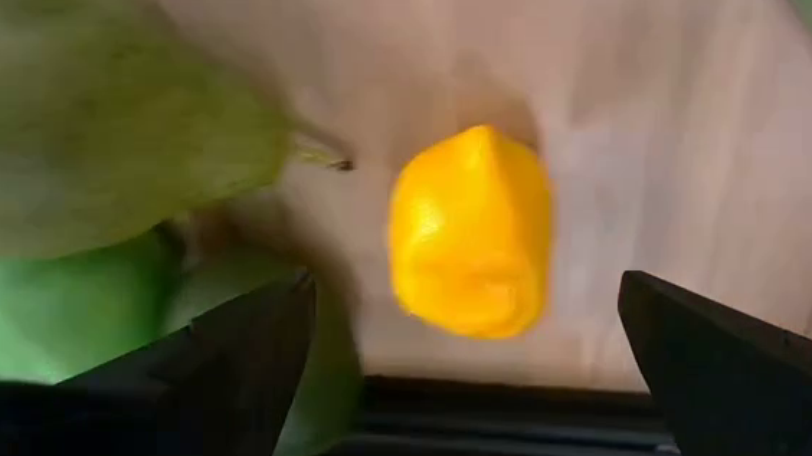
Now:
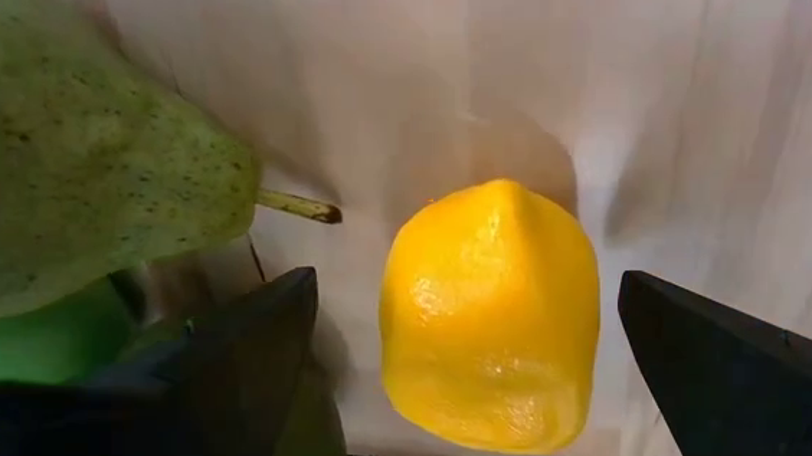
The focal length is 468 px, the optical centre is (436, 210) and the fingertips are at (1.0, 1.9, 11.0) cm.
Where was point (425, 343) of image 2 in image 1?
[425, 249]
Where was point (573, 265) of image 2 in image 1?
[532, 189]
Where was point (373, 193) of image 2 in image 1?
[378, 145]
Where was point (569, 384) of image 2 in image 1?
[532, 273]
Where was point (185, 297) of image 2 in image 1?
[221, 243]
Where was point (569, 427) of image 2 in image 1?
[532, 311]
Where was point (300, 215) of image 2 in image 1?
[319, 165]
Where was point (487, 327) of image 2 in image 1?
[470, 236]
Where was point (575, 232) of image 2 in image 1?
[536, 169]
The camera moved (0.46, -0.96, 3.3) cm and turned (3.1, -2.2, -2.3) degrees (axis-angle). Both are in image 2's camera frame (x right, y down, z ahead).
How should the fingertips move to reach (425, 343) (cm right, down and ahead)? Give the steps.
Match in image 1: (425, 249)
Lens distortion: small
Corrected for the turn = (425, 249) rotated by (-3.1, 2.2, 2.3) degrees = (441, 275)
Disparity in y = 275 - 343 = -68 px
Pixels from centre = 275 - 210 = 65 px
Depth = (focal length · move down - pixels from centre · move ahead) / disparity = (468 · (-0.96) - 65 · 3.3) / (-68) = (-449.28 - 214.5) / (-68) = -663.78 / (-68) = 9.8 cm
Right of the camera = (x - centre x) · depth / focal length = (425 - 436) · 9.8 / 468 = -0.2 cm
Down from the camera = (y - centre y) · depth / focal length = (343 - 210) · 9.8 / 468 = 2.8 cm
Offset = (right, down, depth) - fingertips = (-0.2, 2.8, 9.8) - (1.0, 1.9, 11.0) = (-1.2, 0.9, -1.2) cm
If I closed now, would that point be between the fingertips? yes
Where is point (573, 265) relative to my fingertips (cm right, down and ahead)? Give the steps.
Match in image 1: (532, 189)
Lens distortion: small
Corrected for the turn = (532, 189) rotated by (-3.1, 2.2, 2.3) degrees = (551, 219)
Disparity in y = 219 - 265 = -46 px
Pixels from centre = 219 - 210 = 9 px
Depth = (focal length · move down - pixels from centre · move ahead) / disparity = (468 · (-0.96) - 9 · 3.3) / (-46) = (-449.28 - 29.7) / (-46) = -478.98 / (-46) = 10.4 cm
Right of the camera = (x - centre x) · depth / focal length = (573 - 436) · 10.4 / 468 = 3.0 cm
Down from the camera = (y - centre y) · depth / focal length = (265 - 210) · 10.4 / 468 = 1.2 cm
Offset = (right, down, depth) - fingertips = (3.0, 1.2, 10.4) - (1.0, 1.9, 11.0) = (2.0, -0.7, -0.6) cm
If I closed now, would that point be between the fingertips? maybe
